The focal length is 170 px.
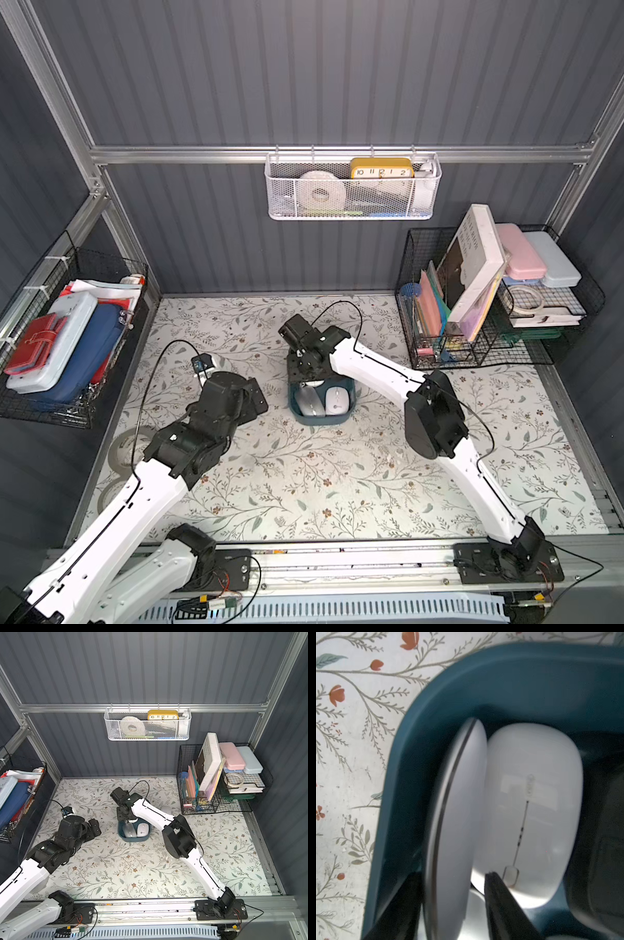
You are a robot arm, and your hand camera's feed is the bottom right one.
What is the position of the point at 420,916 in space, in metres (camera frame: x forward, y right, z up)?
(0.084, -0.025, -0.060)

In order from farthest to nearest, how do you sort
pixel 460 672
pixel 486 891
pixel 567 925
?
pixel 567 925, pixel 486 891, pixel 460 672

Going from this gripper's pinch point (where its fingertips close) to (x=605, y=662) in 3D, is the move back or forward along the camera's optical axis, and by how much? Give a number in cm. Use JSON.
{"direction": "back", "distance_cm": 3.7}

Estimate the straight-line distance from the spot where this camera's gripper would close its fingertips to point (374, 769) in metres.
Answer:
0.10

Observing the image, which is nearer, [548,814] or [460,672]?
[460,672]

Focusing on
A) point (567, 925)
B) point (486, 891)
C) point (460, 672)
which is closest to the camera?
point (460, 672)

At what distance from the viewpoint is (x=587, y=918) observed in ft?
0.32

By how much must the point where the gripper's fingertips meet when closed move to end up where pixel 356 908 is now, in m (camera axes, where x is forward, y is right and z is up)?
(0.047, -0.091, -0.049)

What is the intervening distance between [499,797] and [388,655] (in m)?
0.13

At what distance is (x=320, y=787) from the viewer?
138 mm

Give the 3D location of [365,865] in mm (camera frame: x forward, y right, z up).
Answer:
(139, -88, -62)

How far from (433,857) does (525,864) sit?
5.5cm

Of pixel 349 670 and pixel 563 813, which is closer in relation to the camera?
pixel 563 813

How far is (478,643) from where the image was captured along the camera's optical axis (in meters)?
0.12

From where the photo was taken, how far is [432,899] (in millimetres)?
68

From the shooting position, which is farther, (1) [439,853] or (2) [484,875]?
(2) [484,875]

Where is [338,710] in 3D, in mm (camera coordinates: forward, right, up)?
(132, -108, 58)

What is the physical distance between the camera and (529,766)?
0.308ft

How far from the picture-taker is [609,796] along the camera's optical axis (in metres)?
0.09

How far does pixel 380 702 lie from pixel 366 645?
0.04m

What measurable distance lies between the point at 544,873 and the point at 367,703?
0.535 feet

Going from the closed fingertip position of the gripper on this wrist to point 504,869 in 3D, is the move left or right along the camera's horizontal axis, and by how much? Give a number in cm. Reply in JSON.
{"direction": "right", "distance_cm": 2.6}

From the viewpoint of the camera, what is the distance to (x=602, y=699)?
0.08 m

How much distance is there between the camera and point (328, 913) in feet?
0.47

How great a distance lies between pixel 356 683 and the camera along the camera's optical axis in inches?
5.08

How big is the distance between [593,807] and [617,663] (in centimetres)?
6.3

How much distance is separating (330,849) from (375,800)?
0.06m
